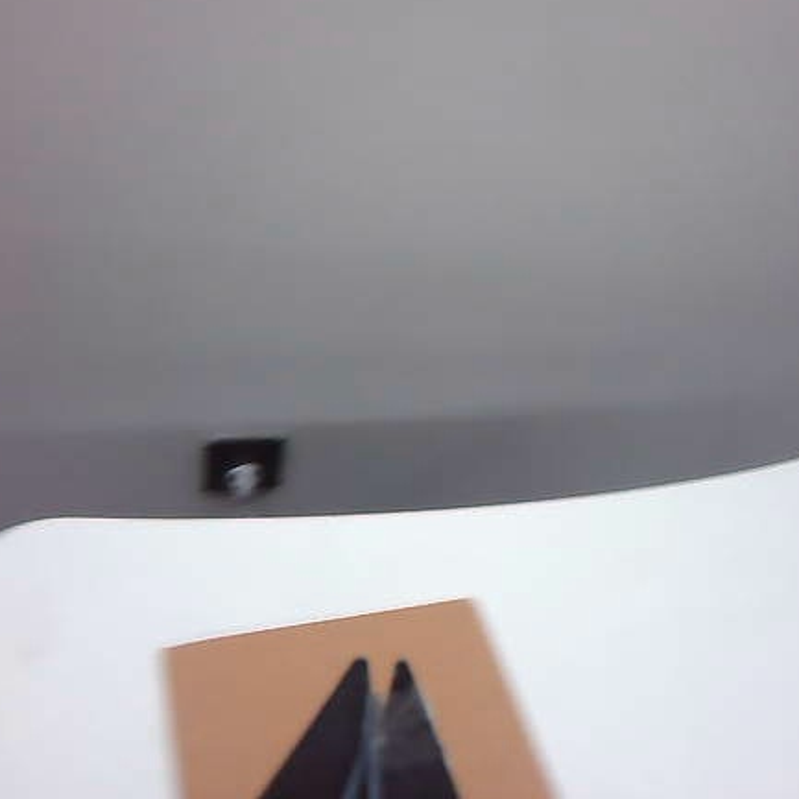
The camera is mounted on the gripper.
<question>Tell me the horizontal and vertical moves to align the end effector with the notebook at (242,709).</question>
<answer>left by 0.103 m; down by 0.287 m</answer>
<question>How far is the notebook at (242,709) in front of your fingers, counting only the gripper's forward direction?</question>
<answer>0.224 m</answer>
